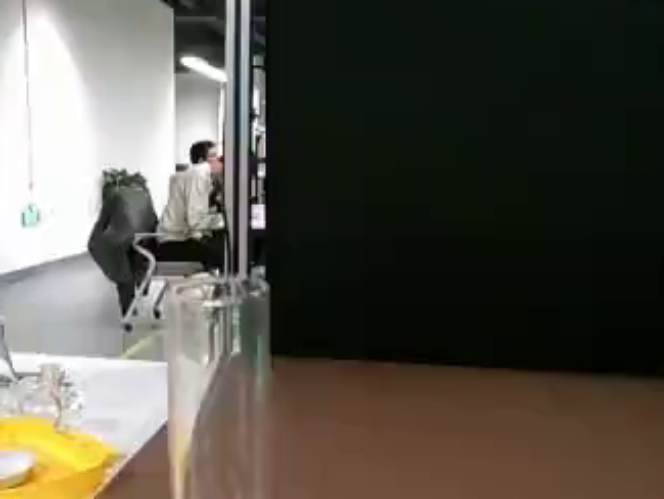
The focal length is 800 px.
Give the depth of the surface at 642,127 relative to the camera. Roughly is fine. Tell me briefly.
Maybe 1.3 meters.
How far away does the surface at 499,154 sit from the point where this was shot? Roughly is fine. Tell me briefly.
Maybe 1.3 meters.
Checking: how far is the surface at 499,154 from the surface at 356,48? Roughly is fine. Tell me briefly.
Roughly 0.3 meters.
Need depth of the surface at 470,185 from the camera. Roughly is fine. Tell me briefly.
1.3 meters or so.
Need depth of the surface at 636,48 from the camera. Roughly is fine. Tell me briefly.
Around 1.3 meters.
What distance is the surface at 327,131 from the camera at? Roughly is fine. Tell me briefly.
It's about 1.3 meters away.
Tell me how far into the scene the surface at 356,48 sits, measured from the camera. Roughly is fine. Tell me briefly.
It's about 1.3 meters away.
